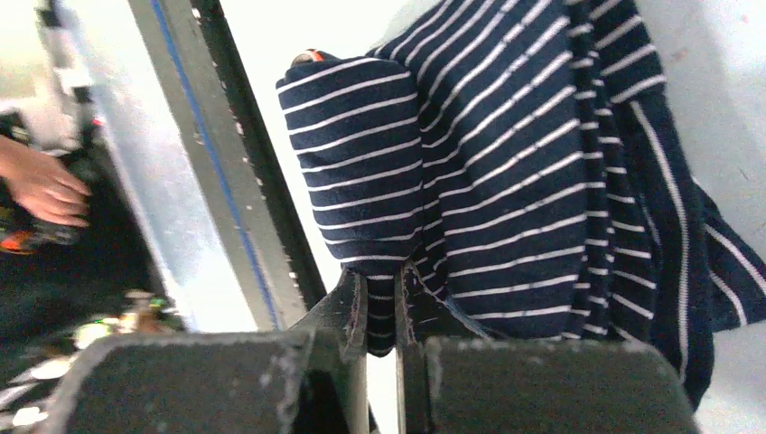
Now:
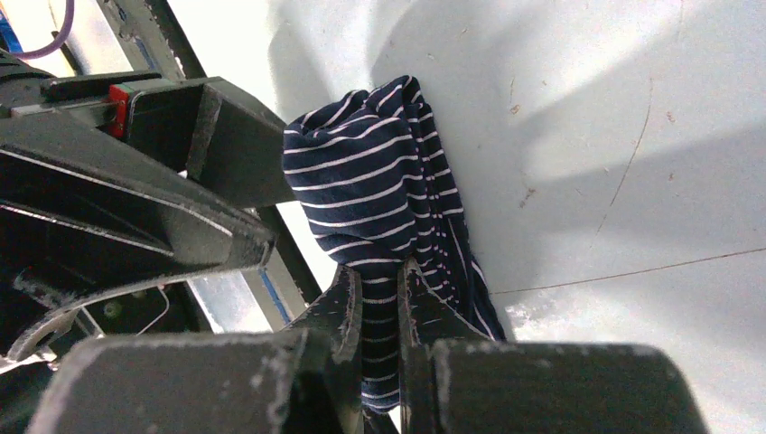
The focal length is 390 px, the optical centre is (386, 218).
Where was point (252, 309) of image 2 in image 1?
[220, 272]
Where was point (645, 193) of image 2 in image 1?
out of view
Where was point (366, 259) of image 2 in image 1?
moved
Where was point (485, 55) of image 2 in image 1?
out of view
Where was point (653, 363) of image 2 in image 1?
on the gripper
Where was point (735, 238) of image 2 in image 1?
out of view
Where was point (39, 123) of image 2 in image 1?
out of view
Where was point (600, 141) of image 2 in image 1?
out of view
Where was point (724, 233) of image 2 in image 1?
out of view
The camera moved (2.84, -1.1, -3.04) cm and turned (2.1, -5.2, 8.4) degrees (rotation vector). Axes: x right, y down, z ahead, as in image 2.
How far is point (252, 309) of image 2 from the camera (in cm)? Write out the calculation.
Same point in image 1: (220, 272)
Lens distortion: small
Corrected for the turn = (220, 272) rotated by (-2.1, 5.2, -8.4) degrees = (270, 305)
Shift in x = 270 - 252 = 18 px
Pixels from centre = 270 - 386 = -116 px
Depth = (focal length * move right - pixels from centre * move ahead) / shift = (390 * 2.84 - (-116) * (-3.04)) / 18 = (1107.6 - 352.64) / 18 = 754.96 / 18 = 41.9 cm
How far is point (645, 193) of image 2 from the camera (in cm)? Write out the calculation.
Same point in image 1: out of view, so can't triangulate
Depth ≈ 9.2 cm
